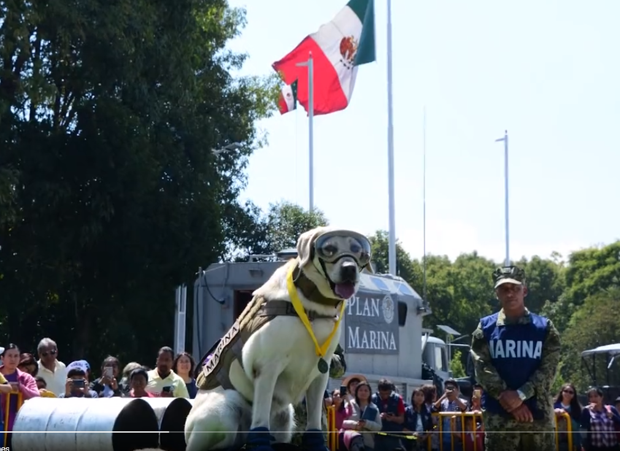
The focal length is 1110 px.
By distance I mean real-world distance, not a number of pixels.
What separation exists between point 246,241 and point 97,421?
22485 mm

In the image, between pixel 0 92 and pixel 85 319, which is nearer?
pixel 0 92

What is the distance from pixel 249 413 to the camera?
650 cm

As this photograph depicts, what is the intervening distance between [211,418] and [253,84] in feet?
79.9

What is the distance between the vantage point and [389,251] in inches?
1093

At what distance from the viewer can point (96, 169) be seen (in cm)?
2355

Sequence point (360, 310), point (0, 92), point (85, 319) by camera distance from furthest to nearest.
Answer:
point (85, 319)
point (0, 92)
point (360, 310)

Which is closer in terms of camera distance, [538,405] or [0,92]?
[538,405]

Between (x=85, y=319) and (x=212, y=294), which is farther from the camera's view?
(x=85, y=319)

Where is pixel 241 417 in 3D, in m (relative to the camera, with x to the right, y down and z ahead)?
(-0.40, 1.12, 6.47)

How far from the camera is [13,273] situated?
23594 mm

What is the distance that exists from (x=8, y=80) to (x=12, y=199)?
252 centimetres

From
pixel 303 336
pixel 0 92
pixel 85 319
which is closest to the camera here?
pixel 303 336

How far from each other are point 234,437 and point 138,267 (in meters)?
18.6

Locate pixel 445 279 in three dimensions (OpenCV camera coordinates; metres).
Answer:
(9.27, 3.69, 75.62)

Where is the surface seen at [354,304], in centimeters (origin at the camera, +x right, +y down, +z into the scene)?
(73, 129, 1819)

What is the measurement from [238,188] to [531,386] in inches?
924

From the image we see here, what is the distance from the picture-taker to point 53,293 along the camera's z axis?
24.9m

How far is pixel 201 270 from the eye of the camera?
1978 centimetres

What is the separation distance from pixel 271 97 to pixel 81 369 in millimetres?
20396

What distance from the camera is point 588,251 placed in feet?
258

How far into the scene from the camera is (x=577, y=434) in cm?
1236

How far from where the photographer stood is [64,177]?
77.4 ft
